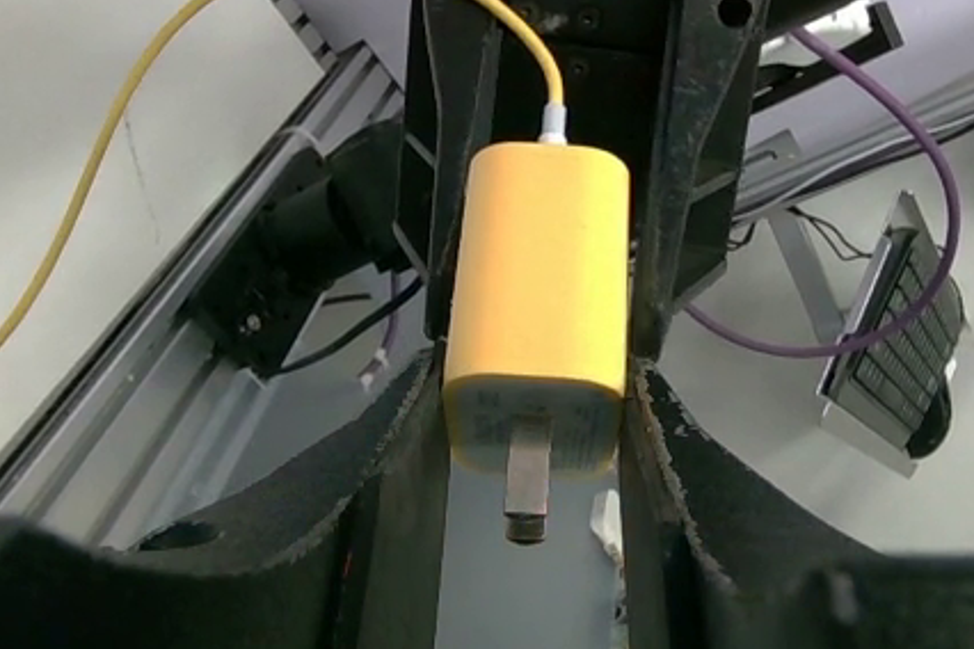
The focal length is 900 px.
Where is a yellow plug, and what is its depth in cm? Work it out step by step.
Location: (538, 327)
Edge pixels: (450, 333), (625, 353)
Apparent size = √((625 - 450)² + (353 - 333)²) = 176 px
Real size ≈ 2.5 cm
Distance = focal length × real size / apparent size = 900 × 2.5 / 176 = 12.8 cm
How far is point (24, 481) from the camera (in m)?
0.392
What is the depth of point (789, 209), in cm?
87.5
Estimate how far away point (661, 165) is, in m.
0.175
